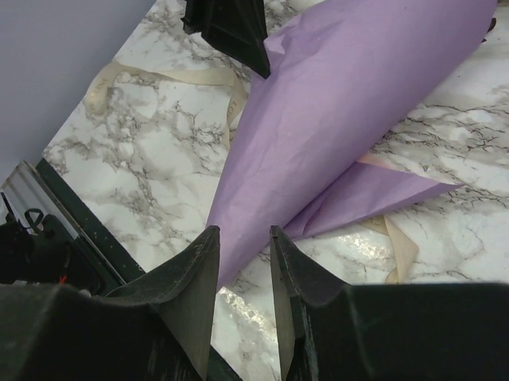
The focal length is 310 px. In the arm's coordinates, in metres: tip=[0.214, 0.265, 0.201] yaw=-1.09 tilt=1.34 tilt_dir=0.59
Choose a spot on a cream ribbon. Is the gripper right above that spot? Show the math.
Cream ribbon: at (406, 249)
Going straight down, the gripper lands at: (328, 287)
Error right in the image ≈ 0.076 m
Error up in the image ≈ 0.028 m
Image right, in the arm's axes = (cos(yaw), sin(yaw)) = (cos(-1.09), sin(-1.09)) = (0.462, -0.887)
Image up, in the arm's axes = (-sin(yaw), cos(yaw)) = (0.887, 0.462)
Move = error right · image right + error up · image up = 0.076 · (0.462, -0.887) + 0.028 · (0.887, 0.462) = (0.060, -0.054) m
New position = tip + move = (0.214, 0.265) + (0.060, -0.054) = (0.274, 0.211) m
Length of the move = √(0.060² + (-0.054)²) = 0.081 m
Lined up (within 0.02 m)? 0.081 ≥ 0.02, so no
